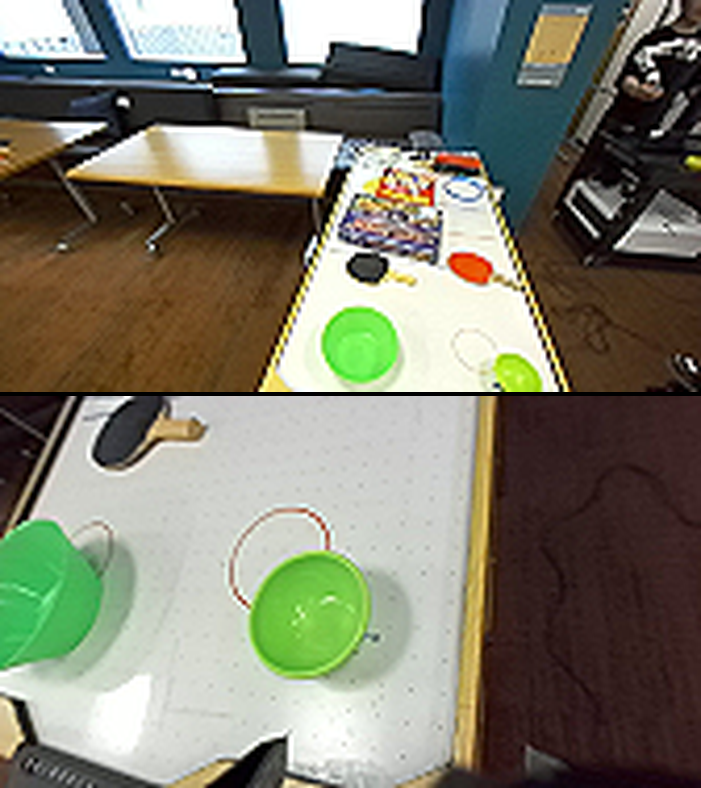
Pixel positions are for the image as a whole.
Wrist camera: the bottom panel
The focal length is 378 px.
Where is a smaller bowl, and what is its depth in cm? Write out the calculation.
Position in the image: (310, 614)
Endpoints: (271, 575), (347, 651)
Size in pixels = √((347 − 271)² + (651 − 575)²) = 107 px
Real size ≈ 9.7 cm
Distance = focal length × real size ÷ size in pixels = 378 × 9.7 ÷ 107 = 34.3 cm
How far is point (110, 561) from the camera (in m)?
0.524
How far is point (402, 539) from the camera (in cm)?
36.1
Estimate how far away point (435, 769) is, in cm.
28.4
